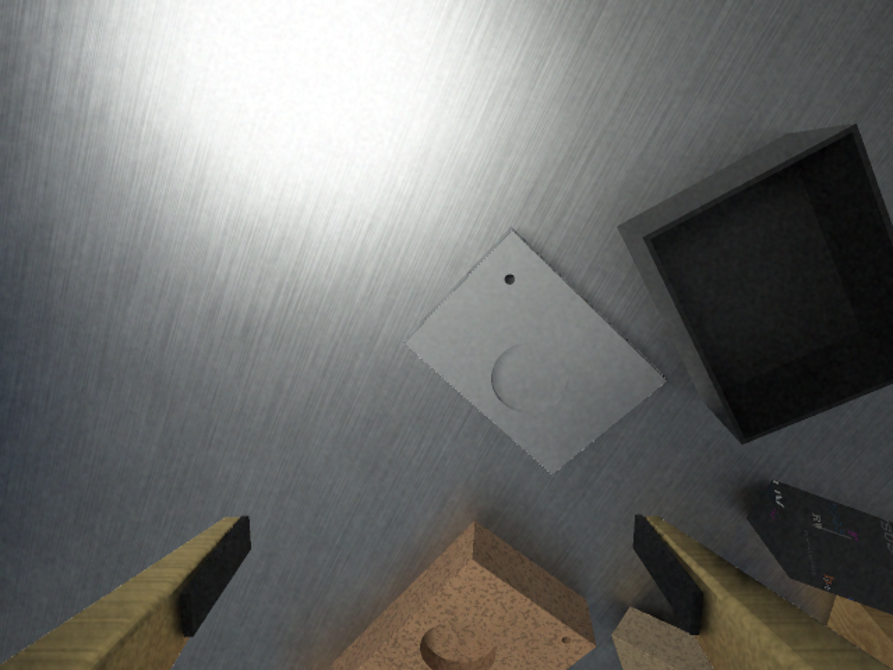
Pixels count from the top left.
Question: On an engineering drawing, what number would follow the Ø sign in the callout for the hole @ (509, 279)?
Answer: 0.6 cm

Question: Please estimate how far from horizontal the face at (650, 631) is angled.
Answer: 90 degrees

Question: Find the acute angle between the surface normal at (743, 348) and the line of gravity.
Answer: 0 degrees

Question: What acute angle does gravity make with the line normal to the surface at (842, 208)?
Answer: 90 degrees

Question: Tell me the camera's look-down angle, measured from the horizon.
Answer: 71 degrees

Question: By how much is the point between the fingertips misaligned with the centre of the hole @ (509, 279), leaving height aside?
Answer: 3.3 cm

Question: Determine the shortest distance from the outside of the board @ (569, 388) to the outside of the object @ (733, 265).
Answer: 1.5 cm

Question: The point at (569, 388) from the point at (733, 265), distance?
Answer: 11.3 cm

